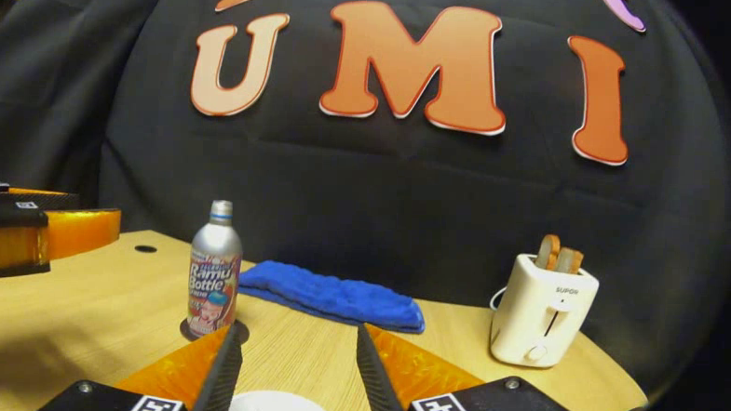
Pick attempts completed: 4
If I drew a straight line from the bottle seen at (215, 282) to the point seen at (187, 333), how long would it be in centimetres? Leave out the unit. 10.8
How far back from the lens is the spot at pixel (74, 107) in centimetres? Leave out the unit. 51.2
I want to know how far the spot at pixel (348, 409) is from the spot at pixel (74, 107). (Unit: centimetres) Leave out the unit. 105.5
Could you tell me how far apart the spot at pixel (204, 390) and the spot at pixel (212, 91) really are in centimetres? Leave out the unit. 76.5
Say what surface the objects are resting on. They are resting on a light wooden table.
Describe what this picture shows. A gripper with orange fingers faces a table holding a silver bottle with a colorful label, a folded blue cloth and a white toaster with bread in it, in front of a black backdrop with large orange letters.
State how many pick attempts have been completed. 4 pick attempts have been completed.
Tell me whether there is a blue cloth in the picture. Yes, there is a blue cloth.
